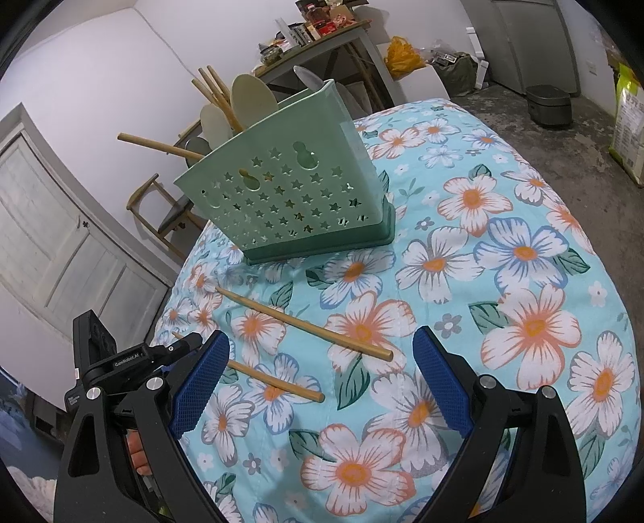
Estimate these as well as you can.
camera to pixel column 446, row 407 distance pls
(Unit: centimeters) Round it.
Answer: 7 centimeters
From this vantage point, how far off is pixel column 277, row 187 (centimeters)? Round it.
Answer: 20 centimeters
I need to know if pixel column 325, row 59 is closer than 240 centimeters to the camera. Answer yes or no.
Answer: yes
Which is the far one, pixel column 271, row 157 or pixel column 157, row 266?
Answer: pixel column 157, row 266
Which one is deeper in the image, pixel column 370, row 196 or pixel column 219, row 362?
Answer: pixel column 370, row 196
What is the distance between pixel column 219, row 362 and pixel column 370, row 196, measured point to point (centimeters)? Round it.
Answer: 16 centimeters
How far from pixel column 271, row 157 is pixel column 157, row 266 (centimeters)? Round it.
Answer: 180 centimeters
